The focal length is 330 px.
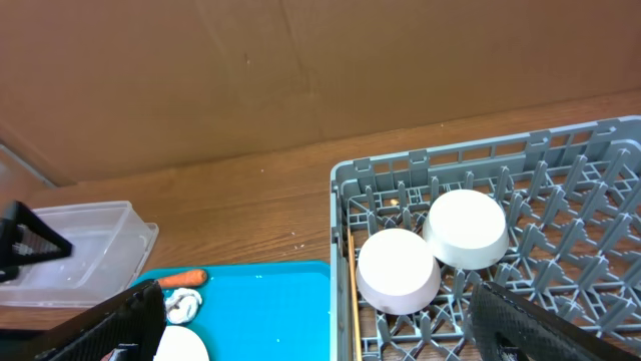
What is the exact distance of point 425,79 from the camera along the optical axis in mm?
653

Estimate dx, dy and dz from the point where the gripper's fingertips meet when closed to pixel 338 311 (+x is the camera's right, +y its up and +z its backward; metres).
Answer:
(0.026, -0.131, -0.313)

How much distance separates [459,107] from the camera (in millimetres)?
695

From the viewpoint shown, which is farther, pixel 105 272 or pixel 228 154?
pixel 228 154

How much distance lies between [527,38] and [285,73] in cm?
45.3

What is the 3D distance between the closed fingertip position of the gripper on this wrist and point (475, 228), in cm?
40.4

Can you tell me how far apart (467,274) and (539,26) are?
45.4 centimetres

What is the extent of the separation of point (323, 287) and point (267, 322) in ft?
0.338

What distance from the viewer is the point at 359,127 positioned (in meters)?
0.748

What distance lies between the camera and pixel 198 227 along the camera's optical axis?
2.302ft

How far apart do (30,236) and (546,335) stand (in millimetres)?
442

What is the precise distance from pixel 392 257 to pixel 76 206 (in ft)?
2.220

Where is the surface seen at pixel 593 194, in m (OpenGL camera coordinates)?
(0.383, -0.021, -0.447)

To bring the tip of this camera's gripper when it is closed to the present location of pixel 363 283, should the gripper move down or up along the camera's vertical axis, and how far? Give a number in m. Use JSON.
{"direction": "down", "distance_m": 0.104}

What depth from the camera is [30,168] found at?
3.034 ft

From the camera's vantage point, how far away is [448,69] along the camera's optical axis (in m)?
0.634

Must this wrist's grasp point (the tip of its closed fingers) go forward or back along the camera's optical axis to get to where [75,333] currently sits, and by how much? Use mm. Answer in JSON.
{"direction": "back", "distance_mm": 32}

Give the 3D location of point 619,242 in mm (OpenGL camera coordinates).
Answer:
(427, -89, -456)

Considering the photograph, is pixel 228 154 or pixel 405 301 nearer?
pixel 405 301

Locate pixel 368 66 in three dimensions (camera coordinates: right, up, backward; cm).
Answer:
(9.9, 22.2, -64.0)

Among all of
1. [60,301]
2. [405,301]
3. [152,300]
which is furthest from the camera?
[60,301]

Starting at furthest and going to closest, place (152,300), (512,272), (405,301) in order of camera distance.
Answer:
(512,272), (405,301), (152,300)

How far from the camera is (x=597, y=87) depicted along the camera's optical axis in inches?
25.32

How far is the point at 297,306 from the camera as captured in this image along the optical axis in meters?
0.521

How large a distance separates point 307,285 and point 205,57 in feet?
1.563

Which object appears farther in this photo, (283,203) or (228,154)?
(228,154)

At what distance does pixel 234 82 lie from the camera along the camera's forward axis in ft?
2.228
